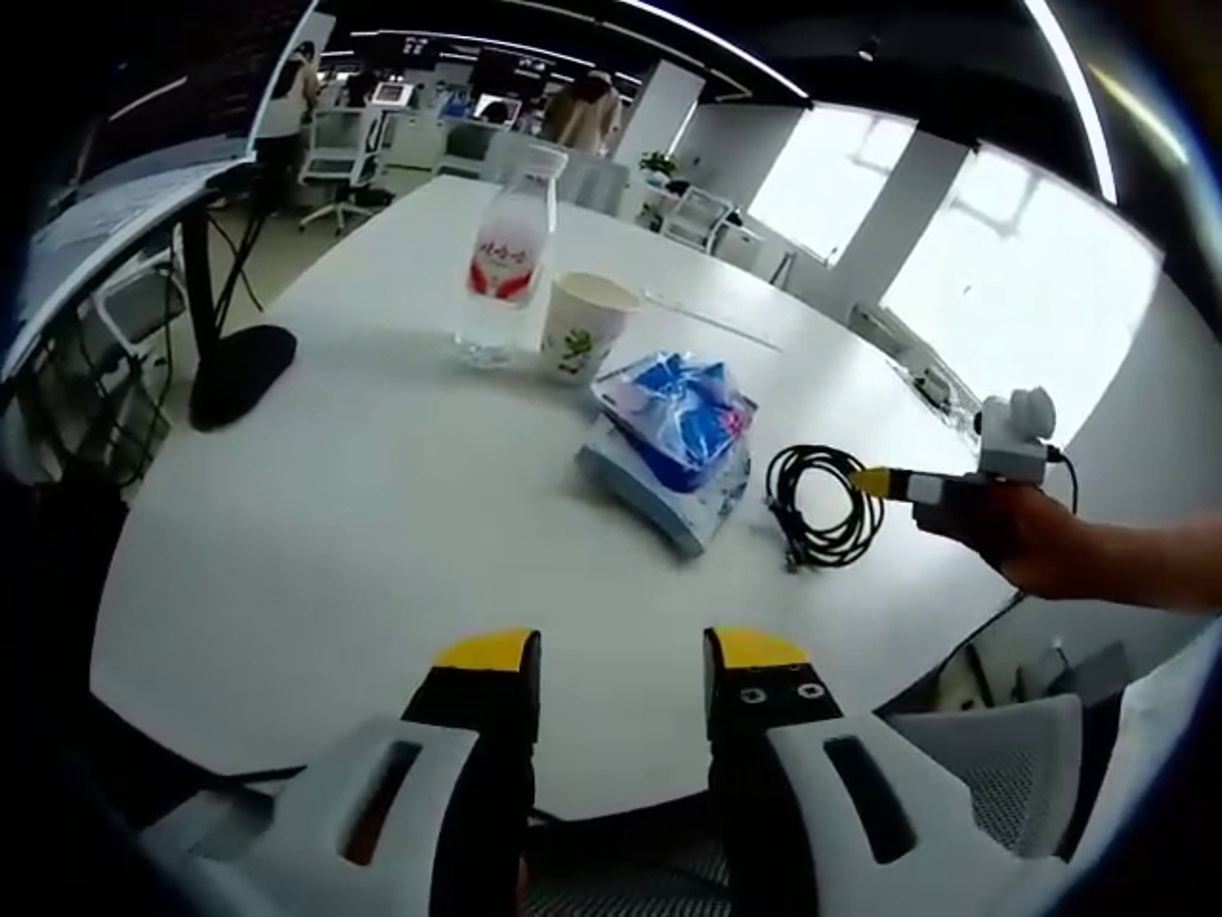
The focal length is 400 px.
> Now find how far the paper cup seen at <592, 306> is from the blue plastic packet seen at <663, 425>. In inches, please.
3.9 in
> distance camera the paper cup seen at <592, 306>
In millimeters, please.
275 mm
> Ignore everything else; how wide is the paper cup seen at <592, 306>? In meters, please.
0.055 m
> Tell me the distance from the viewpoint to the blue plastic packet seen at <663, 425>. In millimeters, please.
281 mm
